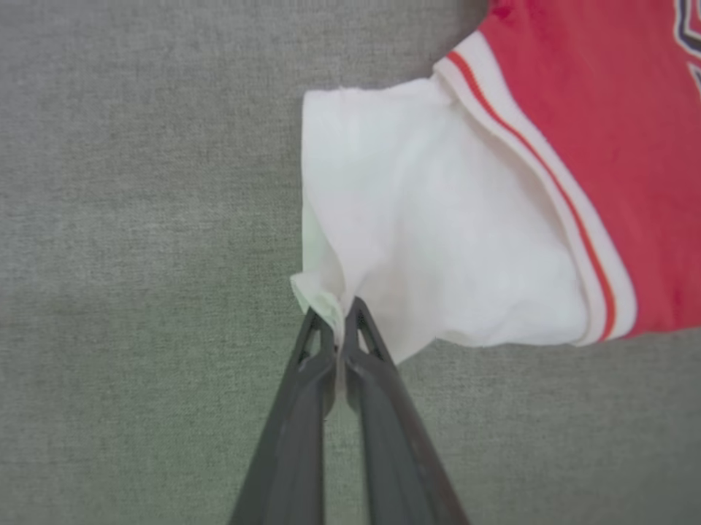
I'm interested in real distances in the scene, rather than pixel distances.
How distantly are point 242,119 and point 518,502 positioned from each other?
0.183 m

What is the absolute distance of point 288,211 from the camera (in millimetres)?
131

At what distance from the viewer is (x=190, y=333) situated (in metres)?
0.131

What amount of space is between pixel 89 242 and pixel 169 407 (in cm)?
6.8

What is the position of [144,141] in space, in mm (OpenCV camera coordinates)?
(-77, -45, 129)

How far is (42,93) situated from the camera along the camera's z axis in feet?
0.424

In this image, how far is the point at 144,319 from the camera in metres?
0.131

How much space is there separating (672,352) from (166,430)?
19.8 centimetres

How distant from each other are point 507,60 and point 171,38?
0.126 meters

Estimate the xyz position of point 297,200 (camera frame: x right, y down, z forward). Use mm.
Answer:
(-19, -23, 131)

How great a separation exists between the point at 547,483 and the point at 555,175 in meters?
0.120

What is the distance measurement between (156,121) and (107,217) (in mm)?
40

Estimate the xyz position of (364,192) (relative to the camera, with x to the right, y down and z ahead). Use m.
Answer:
(0.005, -0.024, 0.123)

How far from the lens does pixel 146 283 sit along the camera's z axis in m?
0.130

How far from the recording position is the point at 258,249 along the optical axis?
13.1 cm

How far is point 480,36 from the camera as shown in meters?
0.126

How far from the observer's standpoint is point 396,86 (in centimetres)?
13.0

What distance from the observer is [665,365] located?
0.141 metres
